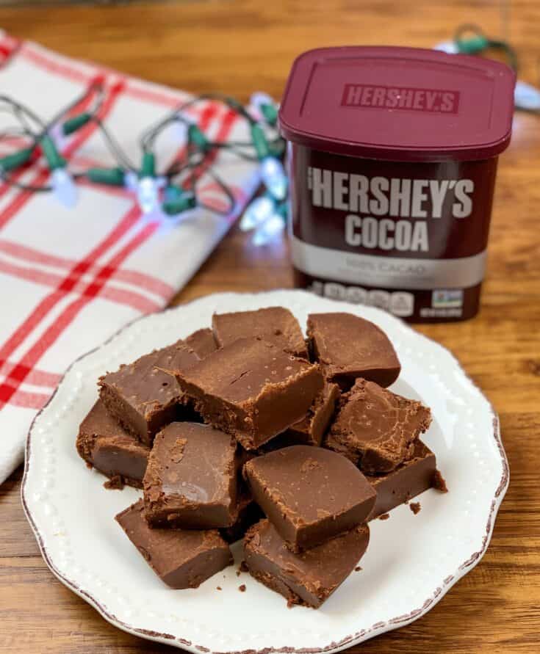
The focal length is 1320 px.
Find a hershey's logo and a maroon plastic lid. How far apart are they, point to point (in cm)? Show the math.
Hershey's logo: pixel (388, 206), depth ≈ 60.4 cm
Maroon plastic lid: pixel (398, 103), depth ≈ 59.2 cm
Gap across the image ≈ 4.5 cm
Depth gap = 60.4 − 59.2 = 1.2 cm
Distance = √(gap across the image² + depth gap²) = √(4.5² + 1.2²) = 4.7 cm
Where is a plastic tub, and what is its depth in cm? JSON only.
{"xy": [394, 174], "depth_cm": 59.1}
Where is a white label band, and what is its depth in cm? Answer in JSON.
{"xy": [386, 268], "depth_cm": 62.6}
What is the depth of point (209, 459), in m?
0.53
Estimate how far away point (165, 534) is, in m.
0.52
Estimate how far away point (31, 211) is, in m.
0.72
